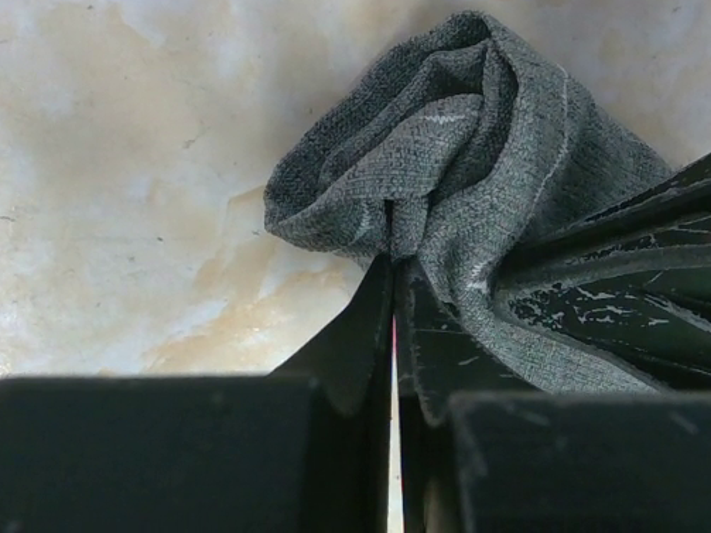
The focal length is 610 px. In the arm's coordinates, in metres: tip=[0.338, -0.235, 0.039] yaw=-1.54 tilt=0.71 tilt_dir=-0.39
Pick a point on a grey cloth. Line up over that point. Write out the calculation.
Grey cloth: pixel (468, 137)
Where the gripper would land: (370, 246)
Error right in the image ≈ 0.013 m
Error up in the image ≈ 0.034 m
Image right, in the arm's axes = (cos(yaw), sin(yaw)) = (cos(-1.54), sin(-1.54)) = (0.031, -1.000)
Image up, in the arm's axes = (-sin(yaw), cos(yaw)) = (1.000, 0.031)
Move = error right × image right + error up × image up = 0.013 × (0.031, -1.000) + 0.034 × (1.000, 0.031) = (0.034, -0.012) m
New position = tip + move = (0.338, -0.235) + (0.034, -0.012) = (0.372, -0.247) m
Length of the move = √(0.034² + (-0.012)²) = 0.036 m
Lined up before moving (within 0.02 m)? 0.036 ≥ 0.02, so no
